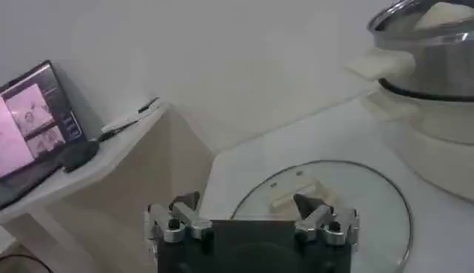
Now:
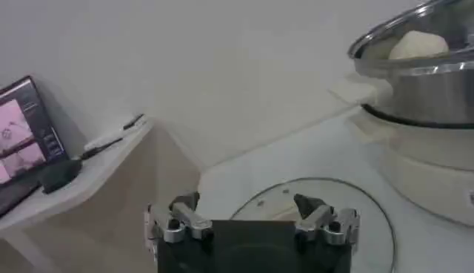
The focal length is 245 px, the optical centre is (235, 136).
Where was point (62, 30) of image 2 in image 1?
[77, 13]
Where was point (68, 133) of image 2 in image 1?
[86, 117]
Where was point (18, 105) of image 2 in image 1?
[38, 89]
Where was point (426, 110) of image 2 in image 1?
[452, 83]
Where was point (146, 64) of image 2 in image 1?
[159, 46]
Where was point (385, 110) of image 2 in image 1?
[405, 85]
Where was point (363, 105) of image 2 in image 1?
[381, 81]
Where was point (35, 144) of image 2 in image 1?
[56, 127]
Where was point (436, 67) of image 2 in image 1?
[466, 34]
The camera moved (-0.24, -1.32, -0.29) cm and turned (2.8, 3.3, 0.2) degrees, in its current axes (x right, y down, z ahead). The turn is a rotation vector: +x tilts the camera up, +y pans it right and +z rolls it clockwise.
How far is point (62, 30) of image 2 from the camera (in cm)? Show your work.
Same point in image 1: (77, 13)
Lens distortion: small
Without the rotation = (77, 13) rotated by (-2.8, -3.3, -0.2) degrees = (60, 24)
Disparity in y = 24 − 30 = -6 px, too small to triangulate
Estimated depth ≈ 61.0 cm
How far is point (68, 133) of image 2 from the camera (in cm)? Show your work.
Same point in image 1: (86, 117)
Lens distortion: small
Without the rotation = (86, 117) rotated by (-2.8, -3.3, -0.2) degrees = (66, 129)
Disparity in y = 129 − 133 = -4 px, too small to triangulate
Estimated depth ≈ 71.2 cm
